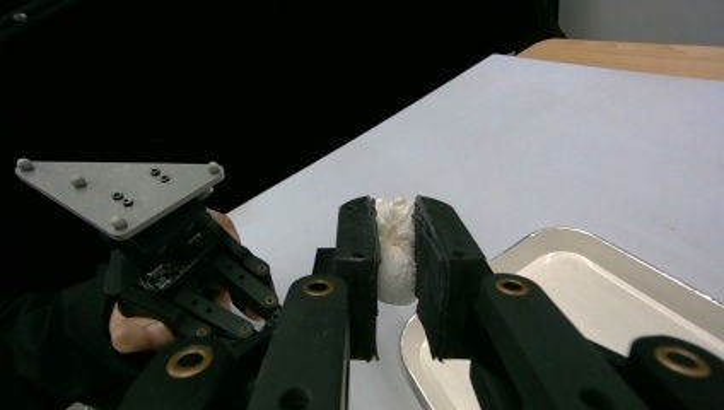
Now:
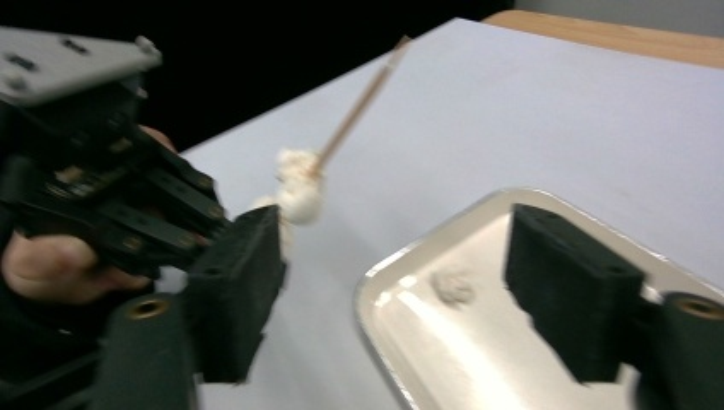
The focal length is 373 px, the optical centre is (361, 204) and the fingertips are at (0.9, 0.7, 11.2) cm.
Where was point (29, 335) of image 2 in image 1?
[126, 374]
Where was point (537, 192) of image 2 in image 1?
[575, 231]
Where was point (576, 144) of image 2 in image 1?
[618, 178]
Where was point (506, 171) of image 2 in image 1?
[545, 209]
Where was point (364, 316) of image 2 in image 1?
[406, 358]
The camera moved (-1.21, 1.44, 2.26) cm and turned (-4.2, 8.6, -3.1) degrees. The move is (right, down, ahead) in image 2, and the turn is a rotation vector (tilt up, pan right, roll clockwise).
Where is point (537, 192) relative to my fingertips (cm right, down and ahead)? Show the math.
In image 1: (575, 231)
Lens distortion: small
With the camera's turn undone = (575, 231) rotated by (4.2, -8.6, 3.1) degrees = (505, 212)
Shift in x = 505 - 537 = -32 px
Pixels from centre = 505 - 361 = 144 px
Depth = (focal length * move right - pixels from centre * move ahead) / shift = (373 * (-1.21) - 144 * 2.26) / (-32) = (-451.33 - 325.44) / (-32) = -776.77 / (-32) = 24.3 cm
Right of the camera = (x - centre x) * depth / focal length = (537 - 361) * 24.3 / 373 = 11.5 cm
Down from the camera = (y - centre y) * depth / focal length = (192 - 204) * 24.3 / 373 = -0.8 cm
From the fingertips = (right, down, depth) - fingertips = (11.5, -0.8, 24.3) - (0.9, 0.7, 11.2) = (10.6, -1.5, 13.1) cm
Would the fingertips close on that exact spot? no
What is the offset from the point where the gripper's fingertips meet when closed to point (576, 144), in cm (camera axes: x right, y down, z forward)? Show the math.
In image 1: (618, 178)
Lens distortion: small
With the camera's turn undone = (618, 178) rotated by (4.2, -8.6, 3.1) degrees = (546, 165)
Shift in x = 546 - 576 = -30 px
Pixels from centre = 546 - 361 = 185 px
Depth = (focal length * move right - pixels from centre * move ahead) / shift = (373 * (-1.21) - 185 * 2.26) / (-30) = (-451.33 - 418.1) / (-30) = -869.43 / (-30) = 29.0 cm
Right of the camera ~ 16.9 cm
Down from the camera ~ -4.7 cm
From the fingertips = (right, down, depth) - fingertips = (16.9, -4.7, 29.0) - (0.9, 0.7, 11.2) = (16.0, -5.4, 17.8) cm
Would the fingertips close on that exact spot? no
